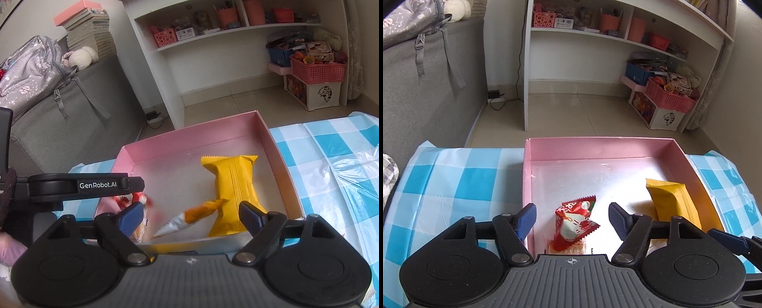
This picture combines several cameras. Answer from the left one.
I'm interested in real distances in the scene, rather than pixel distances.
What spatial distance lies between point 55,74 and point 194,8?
807 mm

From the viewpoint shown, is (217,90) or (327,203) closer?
(327,203)

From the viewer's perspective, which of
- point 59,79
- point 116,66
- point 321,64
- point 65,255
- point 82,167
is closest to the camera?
point 65,255

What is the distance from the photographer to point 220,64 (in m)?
1.05

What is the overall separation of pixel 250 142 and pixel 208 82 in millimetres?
941

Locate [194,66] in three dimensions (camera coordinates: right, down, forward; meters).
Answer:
(0.030, -0.541, 1.056)

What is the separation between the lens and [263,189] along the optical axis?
0.22 meters

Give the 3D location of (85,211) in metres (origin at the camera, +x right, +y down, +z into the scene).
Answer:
(-0.192, 0.104, 0.290)

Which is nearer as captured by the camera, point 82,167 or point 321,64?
point 82,167

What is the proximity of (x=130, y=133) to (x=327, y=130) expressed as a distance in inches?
34.02

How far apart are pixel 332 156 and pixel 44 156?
64.3 cm

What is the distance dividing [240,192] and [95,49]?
0.92 metres

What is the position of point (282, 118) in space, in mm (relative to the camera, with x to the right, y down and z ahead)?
(468, -180, 833)

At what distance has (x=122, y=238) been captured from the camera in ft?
0.22

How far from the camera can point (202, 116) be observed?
1.06 metres

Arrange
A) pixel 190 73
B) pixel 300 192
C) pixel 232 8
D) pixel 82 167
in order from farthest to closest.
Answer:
pixel 190 73
pixel 232 8
pixel 82 167
pixel 300 192

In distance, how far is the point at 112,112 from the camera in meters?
0.78

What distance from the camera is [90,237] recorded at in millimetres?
76

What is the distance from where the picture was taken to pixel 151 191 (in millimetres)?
282

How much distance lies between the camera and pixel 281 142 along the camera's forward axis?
27.5 centimetres

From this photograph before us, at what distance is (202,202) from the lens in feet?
0.78

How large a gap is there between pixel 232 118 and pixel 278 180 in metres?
0.13

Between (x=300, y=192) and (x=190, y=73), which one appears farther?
(x=190, y=73)
